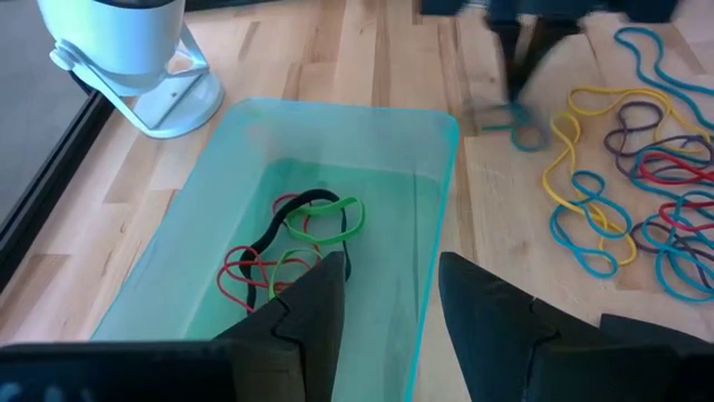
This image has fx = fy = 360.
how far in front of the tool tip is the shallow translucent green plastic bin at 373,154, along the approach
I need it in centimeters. approximately 20.8 cm
